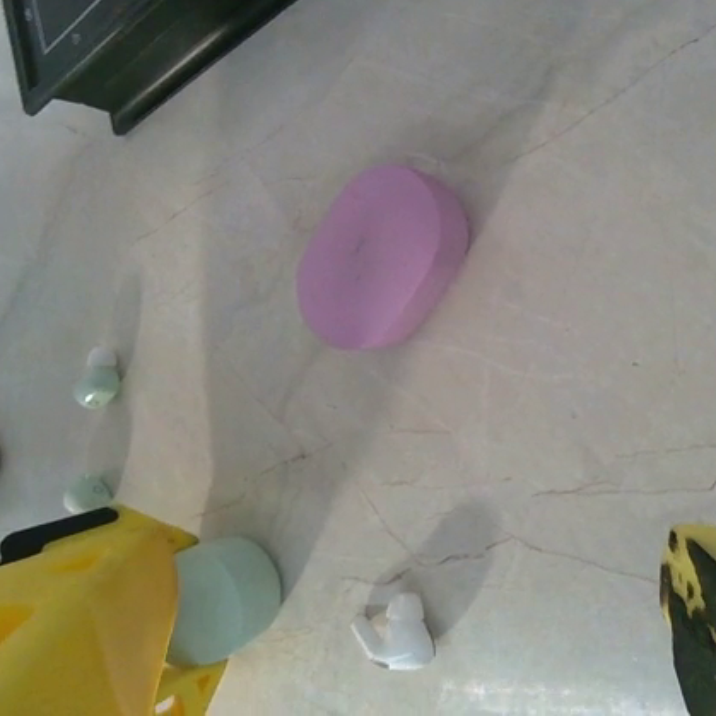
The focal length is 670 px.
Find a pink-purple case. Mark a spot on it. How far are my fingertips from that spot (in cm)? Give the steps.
Where the fingertips would meet: at (416, 561), depth ≈ 9.3 cm
Pink-purple case: at (380, 253), depth ≈ 19.4 cm
Ahead = object depth - fingertip depth = 19.4 - 9.3 = 10.1 cm
Right of the fingertips ≈ -0.9 cm
Down from the fingertips ≈ -5.1 cm
Total distance = sqrt(ahead^2 + right^2 + down^2) = sqrt(10.1^2 + (-0.9)^2 + (-5.1)^2) = 11.4 cm
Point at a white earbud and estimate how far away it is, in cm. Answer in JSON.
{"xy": [395, 633], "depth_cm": 20.9}
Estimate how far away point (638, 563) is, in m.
0.181
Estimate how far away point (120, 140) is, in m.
0.300
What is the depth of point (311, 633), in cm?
24.3
